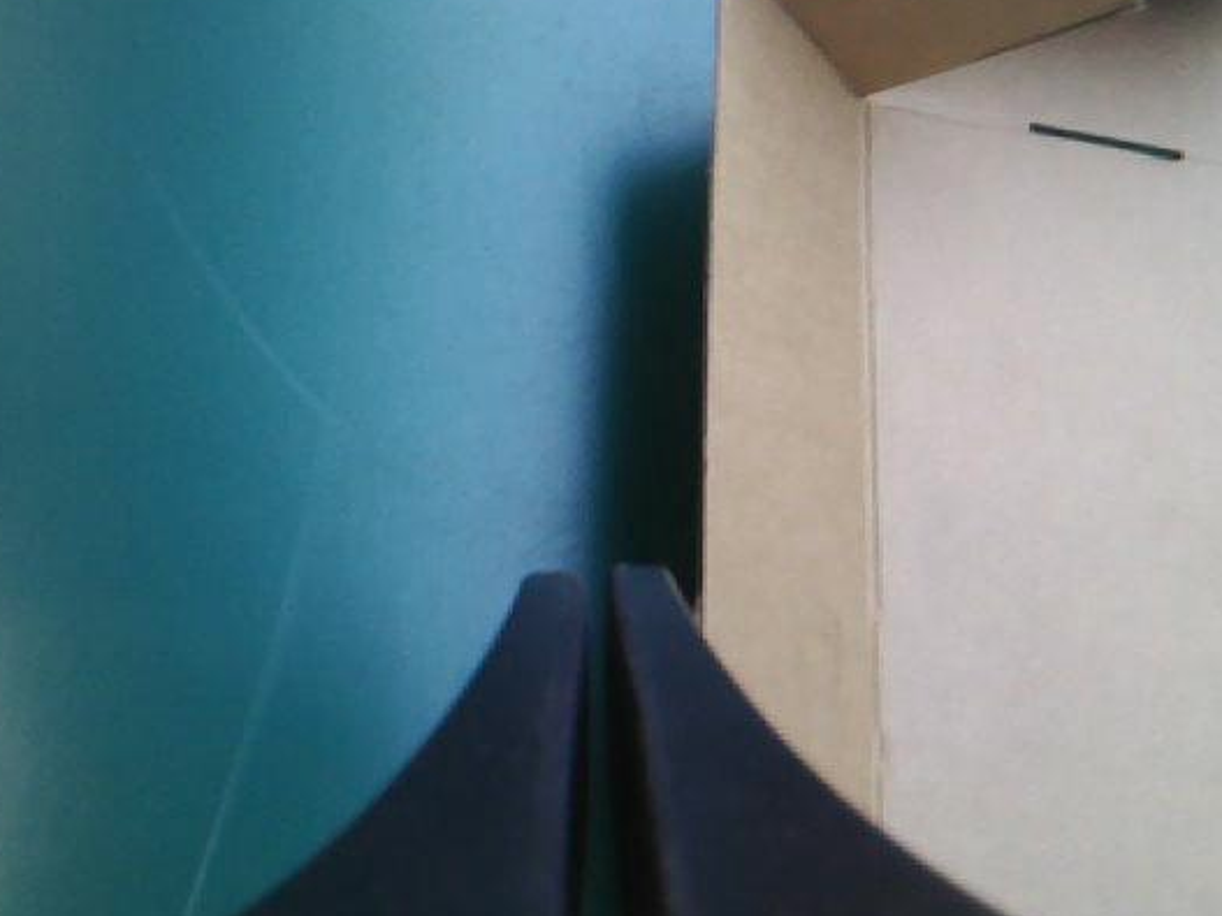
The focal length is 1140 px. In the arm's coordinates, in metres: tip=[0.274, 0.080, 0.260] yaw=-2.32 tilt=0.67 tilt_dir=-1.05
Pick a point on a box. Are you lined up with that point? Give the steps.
Box: pixel (1021, 411)
Where the gripper would land if lowered straight down: (430, 669)
Gap right in the image ~ 0.181 m
Gap up in the image ~ 0.073 m
Image right, in the arm's axes = (cos(yaw), sin(yaw)) = (cos(-2.32), sin(-2.32)) = (-0.681, -0.732)
Image up, in the arm's axes = (-sin(yaw), cos(yaw)) = (0.732, -0.681)
Move = gap right * image right + gap up * image up = 0.181 * (-0.681, -0.732) + 0.073 * (0.732, -0.681) = (-0.070, -0.182) m
New position = tip + move = (0.274, 0.080) + (-0.070, -0.182) = (0.204, -0.102) m
Distance to move = sqrt((-0.070)**2 + (-0.182)**2) = 0.195 m
Lined up (within 0.02 m)? 0.195 >= 0.02, so no
